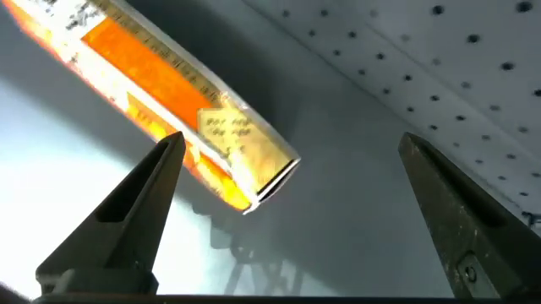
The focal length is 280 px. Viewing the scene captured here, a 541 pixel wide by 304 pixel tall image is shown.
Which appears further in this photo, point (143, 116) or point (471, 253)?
point (143, 116)

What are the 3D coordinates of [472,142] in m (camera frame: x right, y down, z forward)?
(0.159, -0.009, 0.213)

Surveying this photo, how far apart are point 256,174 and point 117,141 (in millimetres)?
118

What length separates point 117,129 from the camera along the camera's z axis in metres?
0.205

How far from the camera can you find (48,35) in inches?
6.29

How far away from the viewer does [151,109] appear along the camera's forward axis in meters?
0.157

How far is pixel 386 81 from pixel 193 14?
0.159 metres

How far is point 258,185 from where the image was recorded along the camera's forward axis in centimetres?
15.5

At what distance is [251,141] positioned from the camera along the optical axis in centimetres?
15.9

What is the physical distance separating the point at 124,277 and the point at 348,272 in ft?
0.610

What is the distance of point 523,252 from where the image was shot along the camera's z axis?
69 mm

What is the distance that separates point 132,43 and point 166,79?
28mm

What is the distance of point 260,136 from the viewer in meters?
0.161

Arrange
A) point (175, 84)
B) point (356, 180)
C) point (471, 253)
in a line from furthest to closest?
point (356, 180)
point (175, 84)
point (471, 253)

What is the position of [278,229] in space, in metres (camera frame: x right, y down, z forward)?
(0.007, 0.057, 0.207)

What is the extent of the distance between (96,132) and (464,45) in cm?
24.6

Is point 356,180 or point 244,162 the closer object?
point 244,162

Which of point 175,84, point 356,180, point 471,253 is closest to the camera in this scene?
point 471,253

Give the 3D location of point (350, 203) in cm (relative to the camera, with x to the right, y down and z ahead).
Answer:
(6.4, 4.0, 21.5)

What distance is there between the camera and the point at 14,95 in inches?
7.72

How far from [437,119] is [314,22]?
121mm

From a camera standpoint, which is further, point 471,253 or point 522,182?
point 522,182

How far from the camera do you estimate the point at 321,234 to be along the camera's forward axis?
0.210 metres
